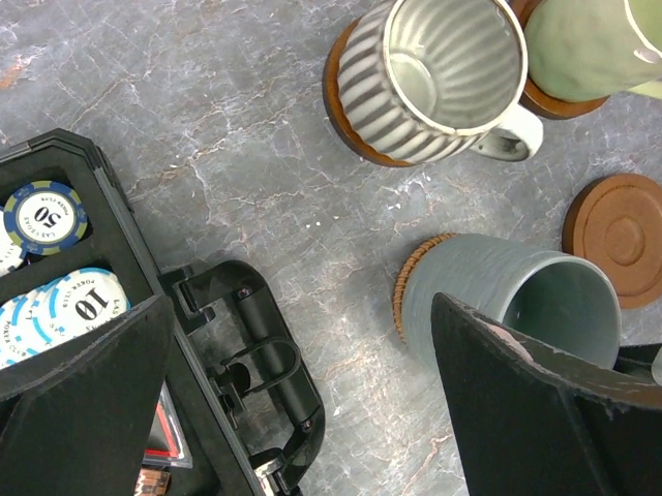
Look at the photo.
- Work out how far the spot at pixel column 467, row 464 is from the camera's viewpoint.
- 119 mm
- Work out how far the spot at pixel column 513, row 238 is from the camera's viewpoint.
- 353 mm
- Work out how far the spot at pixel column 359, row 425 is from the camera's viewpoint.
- 318 mm
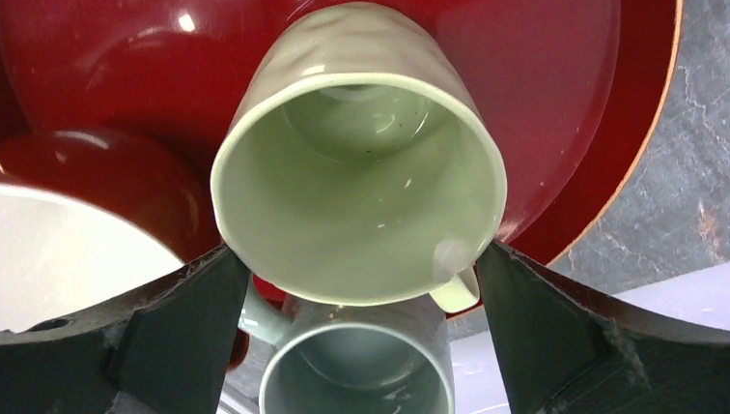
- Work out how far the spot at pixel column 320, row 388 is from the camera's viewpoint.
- 251 mm
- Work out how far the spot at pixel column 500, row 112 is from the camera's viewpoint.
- 209 mm
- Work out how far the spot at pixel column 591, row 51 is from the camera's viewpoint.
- 188 mm
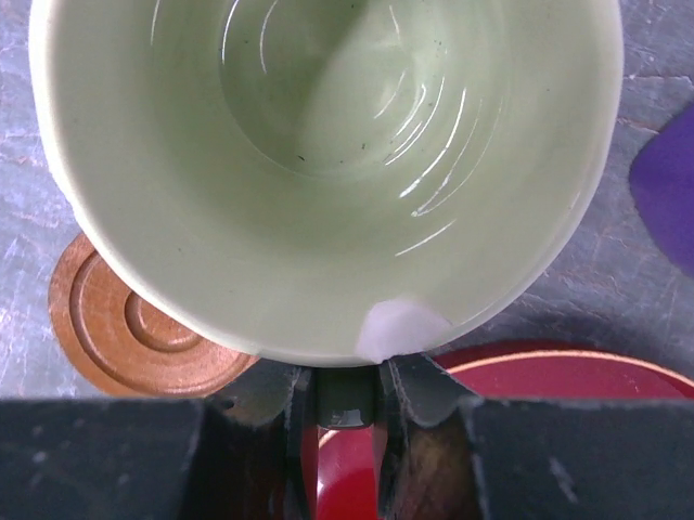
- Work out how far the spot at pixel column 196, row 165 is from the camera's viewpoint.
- 115 mm
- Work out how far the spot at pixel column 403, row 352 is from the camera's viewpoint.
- 99 mm
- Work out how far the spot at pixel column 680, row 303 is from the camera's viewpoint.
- 243 mm
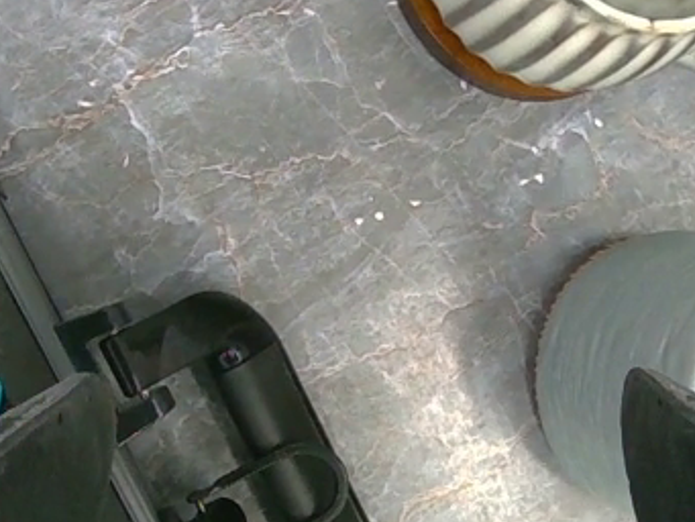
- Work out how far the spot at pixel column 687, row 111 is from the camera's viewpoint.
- 330 mm
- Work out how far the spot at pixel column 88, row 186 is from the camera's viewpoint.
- 284 mm
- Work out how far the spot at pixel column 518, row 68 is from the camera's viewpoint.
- 267 mm
